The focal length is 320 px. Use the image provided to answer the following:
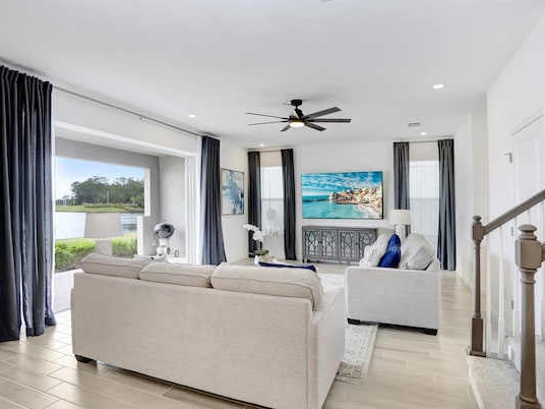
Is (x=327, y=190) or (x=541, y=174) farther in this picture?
(x=327, y=190)

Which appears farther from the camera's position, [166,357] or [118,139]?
[118,139]

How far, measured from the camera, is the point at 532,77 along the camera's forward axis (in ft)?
8.25

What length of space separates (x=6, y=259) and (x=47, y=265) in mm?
425

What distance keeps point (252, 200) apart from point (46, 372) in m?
5.56

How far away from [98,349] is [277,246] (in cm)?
532

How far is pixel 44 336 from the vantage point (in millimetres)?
3244

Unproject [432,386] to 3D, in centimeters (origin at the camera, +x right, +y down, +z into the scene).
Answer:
(114, 129, 225)

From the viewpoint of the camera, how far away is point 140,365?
2334 mm

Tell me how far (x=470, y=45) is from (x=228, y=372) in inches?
126

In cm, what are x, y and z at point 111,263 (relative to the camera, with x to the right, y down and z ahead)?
(-129, 47, 257)

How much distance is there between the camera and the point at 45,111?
11.1ft

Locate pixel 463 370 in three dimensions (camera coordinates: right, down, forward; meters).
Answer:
(1.48, 1.29, 2.44)

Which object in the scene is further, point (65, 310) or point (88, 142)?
point (88, 142)

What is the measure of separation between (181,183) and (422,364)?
588 cm

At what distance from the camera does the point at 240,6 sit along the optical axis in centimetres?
217

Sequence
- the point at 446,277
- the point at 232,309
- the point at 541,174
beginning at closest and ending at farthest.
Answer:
the point at 232,309, the point at 541,174, the point at 446,277

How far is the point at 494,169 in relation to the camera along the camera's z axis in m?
3.43

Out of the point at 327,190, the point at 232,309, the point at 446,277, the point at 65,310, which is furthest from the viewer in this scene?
the point at 327,190

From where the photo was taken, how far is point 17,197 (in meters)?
3.12

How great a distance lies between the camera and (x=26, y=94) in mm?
3191

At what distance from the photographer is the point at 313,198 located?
23.7 feet

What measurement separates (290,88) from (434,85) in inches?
65.7
